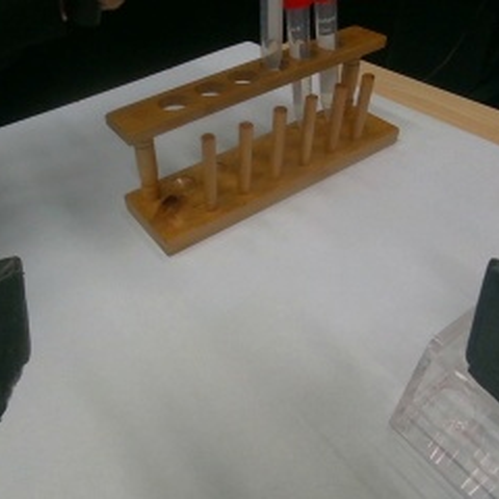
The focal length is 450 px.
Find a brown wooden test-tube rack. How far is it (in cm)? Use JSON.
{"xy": [184, 204], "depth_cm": 33.7}
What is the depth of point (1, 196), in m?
0.387
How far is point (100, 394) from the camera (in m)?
0.249
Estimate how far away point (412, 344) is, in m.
0.259
